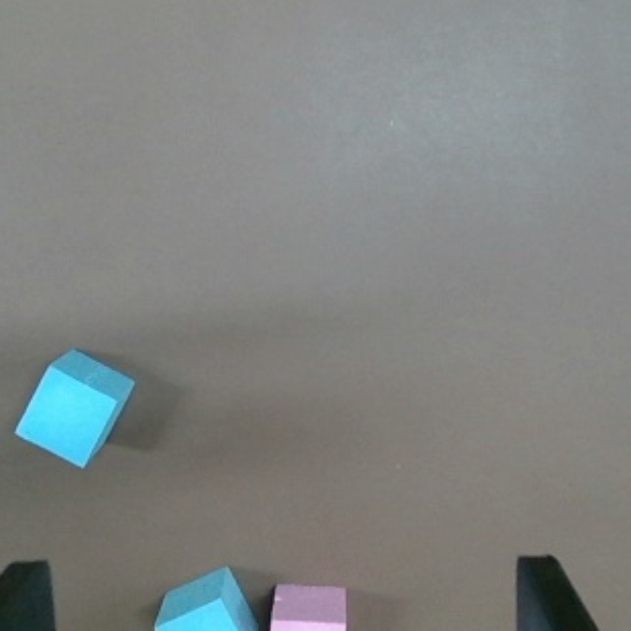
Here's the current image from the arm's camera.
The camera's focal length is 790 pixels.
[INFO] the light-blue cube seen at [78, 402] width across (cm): 6.3
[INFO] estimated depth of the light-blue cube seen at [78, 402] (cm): 59.2
